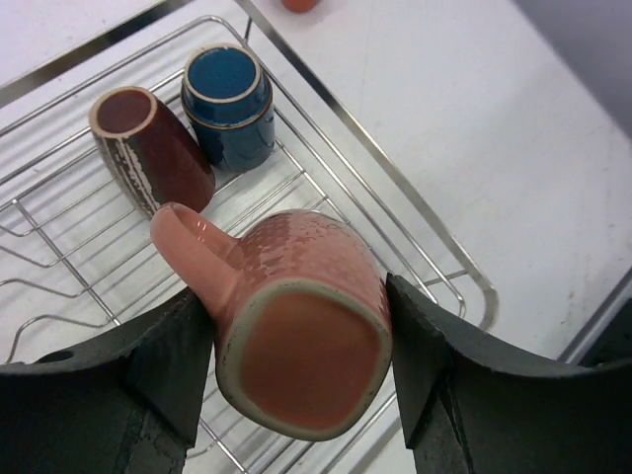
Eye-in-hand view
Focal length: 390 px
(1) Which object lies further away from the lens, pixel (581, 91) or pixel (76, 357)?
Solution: pixel (581, 91)
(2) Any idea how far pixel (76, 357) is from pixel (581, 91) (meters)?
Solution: 0.56 m
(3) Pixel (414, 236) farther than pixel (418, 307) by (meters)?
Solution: 0.27 m
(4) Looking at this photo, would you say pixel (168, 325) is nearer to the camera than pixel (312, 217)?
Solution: yes
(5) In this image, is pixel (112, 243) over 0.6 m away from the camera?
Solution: no
